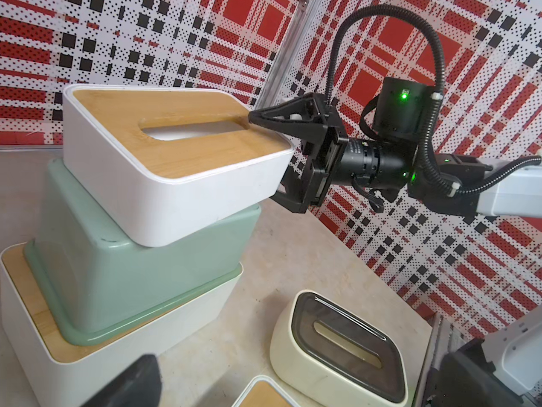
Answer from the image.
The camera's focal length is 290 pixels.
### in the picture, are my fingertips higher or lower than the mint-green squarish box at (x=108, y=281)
lower

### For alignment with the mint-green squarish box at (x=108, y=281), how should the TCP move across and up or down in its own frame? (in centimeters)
left by 14.2 and down by 5.5

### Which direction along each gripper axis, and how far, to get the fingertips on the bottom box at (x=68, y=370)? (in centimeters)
left by 18.0, down by 12.1 and forward by 8.5

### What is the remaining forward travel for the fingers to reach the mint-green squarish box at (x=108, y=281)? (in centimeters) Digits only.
10.6

